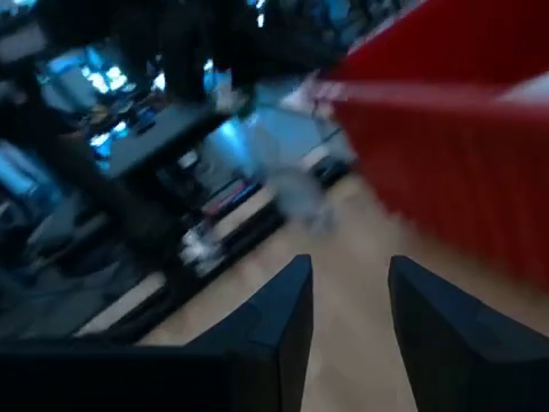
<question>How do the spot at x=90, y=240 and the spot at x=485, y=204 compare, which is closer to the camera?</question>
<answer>The spot at x=485, y=204 is the nearer one.</answer>
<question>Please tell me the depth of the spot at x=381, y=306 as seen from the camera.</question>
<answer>I'd say 44.7 cm.</answer>
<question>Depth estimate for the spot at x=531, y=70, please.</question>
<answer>Its depth is about 53.9 cm.</answer>
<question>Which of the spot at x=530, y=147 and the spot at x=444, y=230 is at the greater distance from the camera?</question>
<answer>The spot at x=444, y=230.</answer>
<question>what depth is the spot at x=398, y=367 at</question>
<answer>37.5 cm.</answer>
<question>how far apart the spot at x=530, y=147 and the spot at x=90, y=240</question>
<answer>My estimate is 111.8 cm.</answer>
